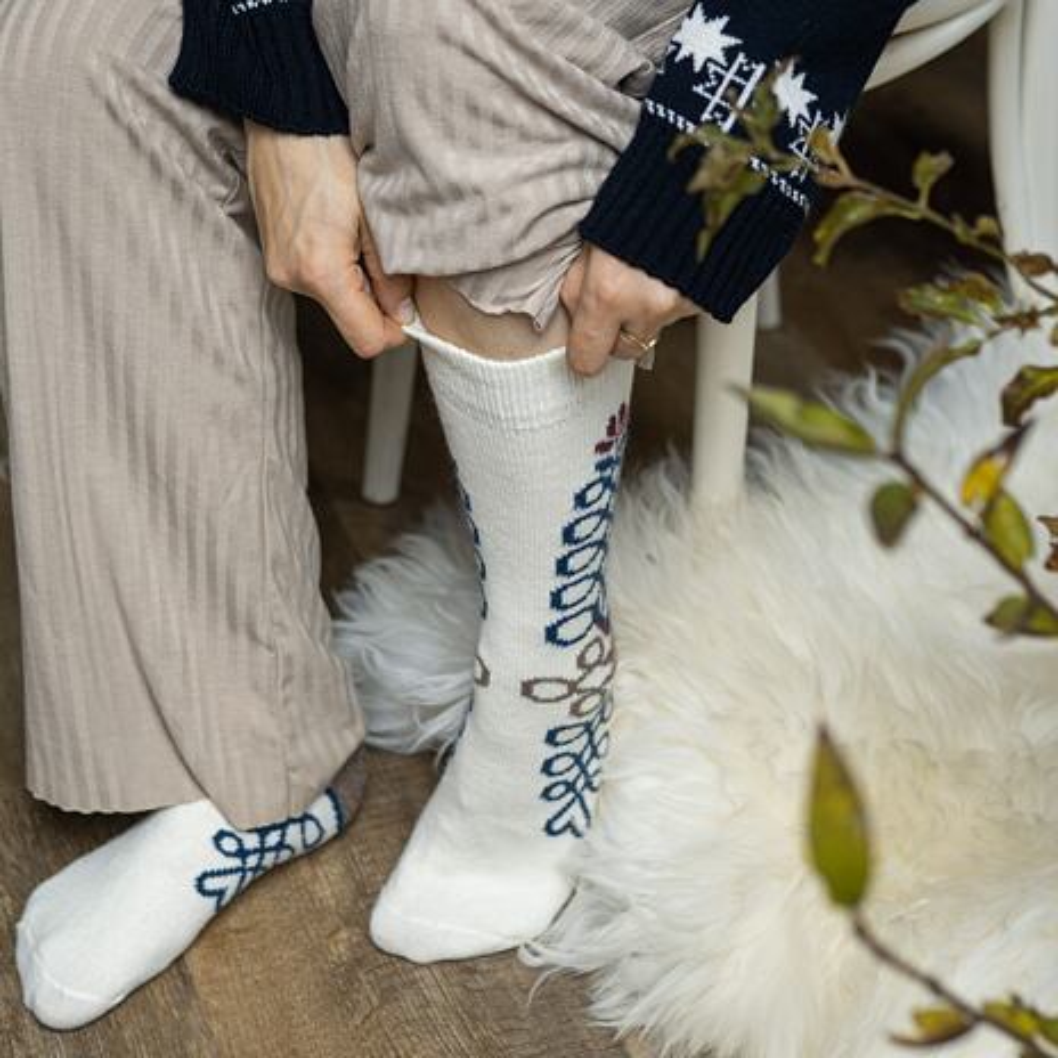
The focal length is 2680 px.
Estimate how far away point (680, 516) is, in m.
1.967
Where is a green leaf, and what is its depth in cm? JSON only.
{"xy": [837, 828], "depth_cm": 98.2}
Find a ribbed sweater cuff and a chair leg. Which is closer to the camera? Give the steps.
Ribbed sweater cuff: pixel (678, 220), depth: about 153.2 cm
Chair leg: pixel (723, 407), depth: about 190.5 cm
Comparison: 153.2 < 190.5
Closer to the camera: ribbed sweater cuff
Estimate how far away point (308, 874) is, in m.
1.862
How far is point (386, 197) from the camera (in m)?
1.572
